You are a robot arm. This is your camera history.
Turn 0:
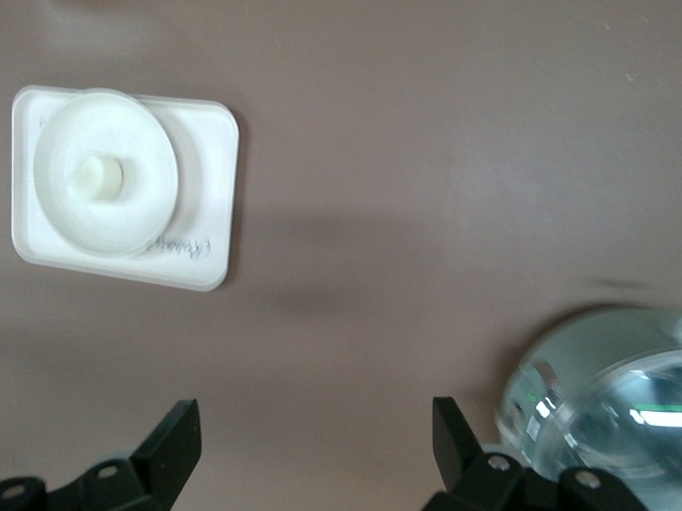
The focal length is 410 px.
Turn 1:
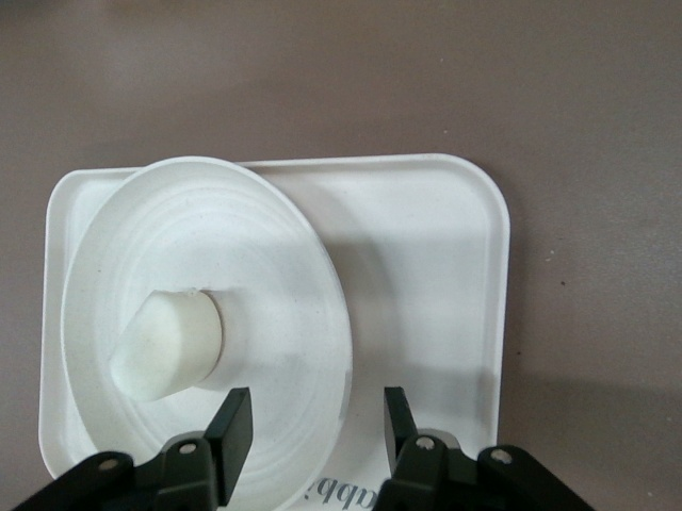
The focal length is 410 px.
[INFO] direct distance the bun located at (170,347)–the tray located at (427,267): 134mm.
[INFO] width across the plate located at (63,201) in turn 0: 190mm.
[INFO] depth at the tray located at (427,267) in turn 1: 196mm.
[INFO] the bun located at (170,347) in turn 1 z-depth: 207mm.
